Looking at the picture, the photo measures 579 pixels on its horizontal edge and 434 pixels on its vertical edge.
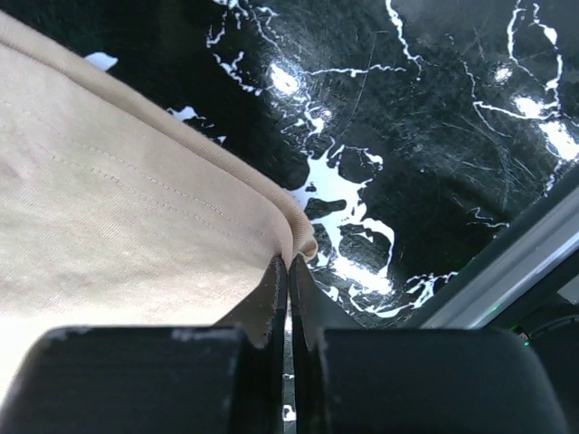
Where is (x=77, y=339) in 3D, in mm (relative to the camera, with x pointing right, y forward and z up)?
(-21, 34, -11)

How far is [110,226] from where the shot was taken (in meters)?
0.126

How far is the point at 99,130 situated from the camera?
0.105 meters

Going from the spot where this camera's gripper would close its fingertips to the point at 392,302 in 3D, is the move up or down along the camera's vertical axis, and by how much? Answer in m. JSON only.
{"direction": "down", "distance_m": 0.023}

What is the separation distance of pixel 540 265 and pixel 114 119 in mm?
217

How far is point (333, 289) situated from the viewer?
16.8cm

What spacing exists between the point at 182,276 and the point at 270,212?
4.7cm

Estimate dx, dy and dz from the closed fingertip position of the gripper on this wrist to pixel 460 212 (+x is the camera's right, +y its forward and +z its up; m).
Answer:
(0.077, 0.009, 0.023)

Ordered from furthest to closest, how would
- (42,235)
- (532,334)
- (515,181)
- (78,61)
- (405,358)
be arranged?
1. (532,334)
2. (515,181)
3. (42,235)
4. (78,61)
5. (405,358)

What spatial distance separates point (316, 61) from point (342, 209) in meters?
0.058

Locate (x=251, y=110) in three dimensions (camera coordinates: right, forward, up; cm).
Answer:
(-1.4, 11.5, 3.6)

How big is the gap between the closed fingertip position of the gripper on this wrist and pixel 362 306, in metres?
0.052

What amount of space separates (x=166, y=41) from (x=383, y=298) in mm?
145

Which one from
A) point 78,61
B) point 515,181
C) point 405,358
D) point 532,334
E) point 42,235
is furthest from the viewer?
point 532,334

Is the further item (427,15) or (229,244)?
(229,244)

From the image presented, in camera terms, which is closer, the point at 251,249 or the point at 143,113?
the point at 143,113

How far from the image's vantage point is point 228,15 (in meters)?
0.099

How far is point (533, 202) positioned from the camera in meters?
0.166

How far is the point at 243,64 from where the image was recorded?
10.7cm

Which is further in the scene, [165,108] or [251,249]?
[251,249]

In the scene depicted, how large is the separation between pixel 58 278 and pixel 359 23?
0.140 m

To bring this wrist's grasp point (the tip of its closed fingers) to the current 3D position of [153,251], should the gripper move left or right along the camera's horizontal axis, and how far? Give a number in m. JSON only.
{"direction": "left", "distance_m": 0.052}

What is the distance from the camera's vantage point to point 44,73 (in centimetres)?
9.5

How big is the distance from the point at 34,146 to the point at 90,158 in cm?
1.5

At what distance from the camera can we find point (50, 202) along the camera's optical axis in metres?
0.116

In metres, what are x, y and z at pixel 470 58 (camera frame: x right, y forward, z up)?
(0.061, 0.121, 0.056)

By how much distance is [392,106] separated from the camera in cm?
12.4
